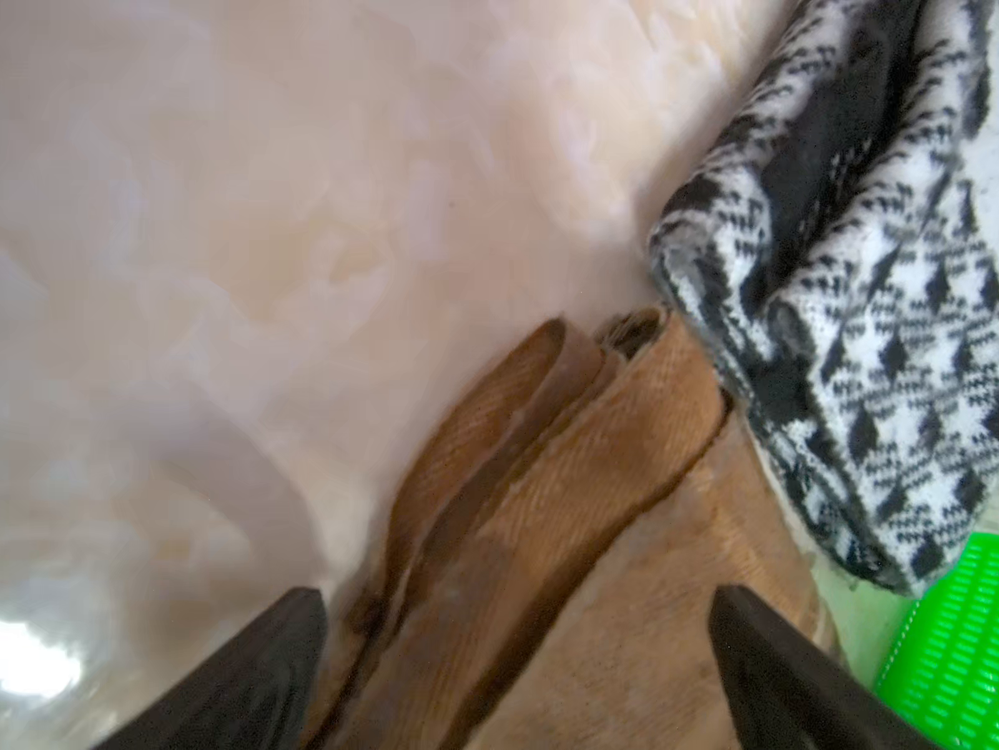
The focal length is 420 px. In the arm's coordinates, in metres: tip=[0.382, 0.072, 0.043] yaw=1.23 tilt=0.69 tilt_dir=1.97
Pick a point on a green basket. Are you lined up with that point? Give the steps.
Green basket: at (993, 675)
Going straight down, the gripper lands at: (509, 605)
Gap right in the picture ~ 0.293 m
Gap up in the picture ~ -0.110 m
Picture right, in the arm's axes = (cos(yaw), sin(yaw)) = (cos(1.23), sin(1.23)) = (0.334, 0.942)
Picture up, in the arm's axes = (-sin(yaw), cos(yaw)) = (-0.942, 0.334)
Move = gap right * picture right + gap up * picture up = 0.293 * (0.334, 0.942) + (-0.110) * (-0.942, 0.334) = (0.201, 0.239) m
New position = tip + move = (0.382, 0.072) + (0.201, 0.239) = (0.583, 0.311) m
Length of the move = sqrt(0.201**2 + 0.239**2) = 0.312 m
Lined up (within 0.02 m)? 0.312 >= 0.02, so no
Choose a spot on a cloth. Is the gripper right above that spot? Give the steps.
Cloth: at (860, 303)
Going straight down, the gripper lands at: (509, 605)
Gap right in the picture ~ 0.137 m
Gap up in the picture ~ 0.071 m
Picture right, in the arm's axes = (cos(yaw), sin(yaw)) = (cos(1.23), sin(1.23)) = (0.334, 0.942)
Picture up, in the arm's axes = (-sin(yaw), cos(yaw)) = (-0.942, 0.334)
Move = gap right * picture right + gap up * picture up = 0.137 * (0.334, 0.942) + 0.071 * (-0.942, 0.334) = (-0.021, 0.153) m
New position = tip + move = (0.382, 0.072) + (-0.021, 0.153) = (0.361, 0.225) m
Length of the move = sqrt((-0.021)**2 + 0.153**2) = 0.154 m
Lined up (within 0.02 m)? 0.154 >= 0.02, so no
